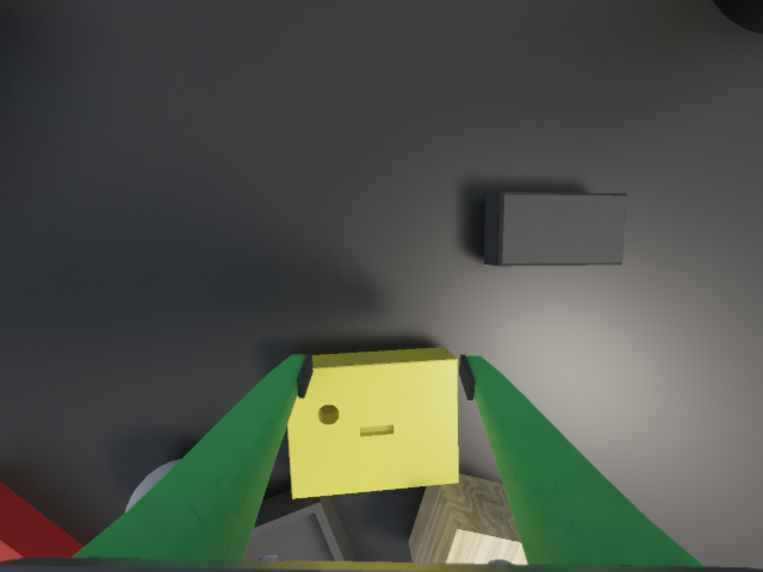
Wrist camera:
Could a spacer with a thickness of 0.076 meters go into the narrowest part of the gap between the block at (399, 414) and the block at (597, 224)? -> No
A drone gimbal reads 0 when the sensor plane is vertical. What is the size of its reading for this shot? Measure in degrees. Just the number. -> 82
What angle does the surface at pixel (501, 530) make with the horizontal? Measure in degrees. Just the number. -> 90
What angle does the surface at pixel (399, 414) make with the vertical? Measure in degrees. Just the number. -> 90
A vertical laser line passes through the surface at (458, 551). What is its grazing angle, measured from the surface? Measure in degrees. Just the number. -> 90
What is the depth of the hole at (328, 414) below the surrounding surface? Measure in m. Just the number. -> 0.012
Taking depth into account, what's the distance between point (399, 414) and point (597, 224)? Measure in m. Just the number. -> 0.129
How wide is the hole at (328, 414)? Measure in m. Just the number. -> 0.010
